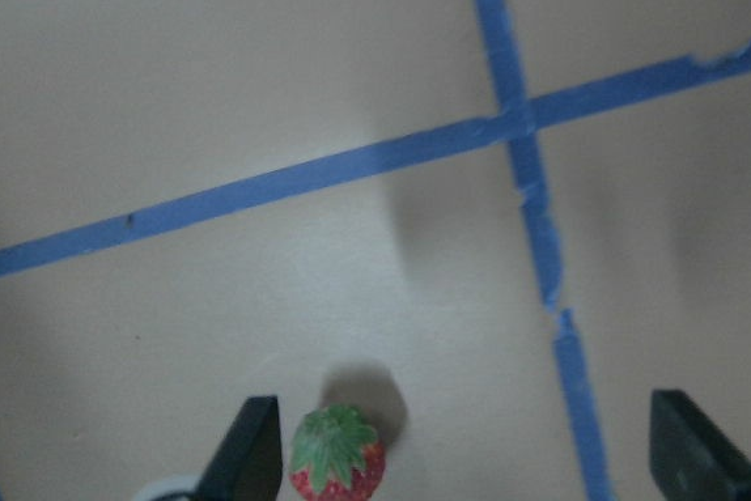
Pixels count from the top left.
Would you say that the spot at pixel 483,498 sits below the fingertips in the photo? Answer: Yes
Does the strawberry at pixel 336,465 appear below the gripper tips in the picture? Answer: Yes
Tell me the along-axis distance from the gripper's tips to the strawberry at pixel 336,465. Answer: 1.3 in
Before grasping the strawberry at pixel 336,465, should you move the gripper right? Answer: No
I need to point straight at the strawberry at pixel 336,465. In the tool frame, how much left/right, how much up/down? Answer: 1.5 in left, then 1.4 in down
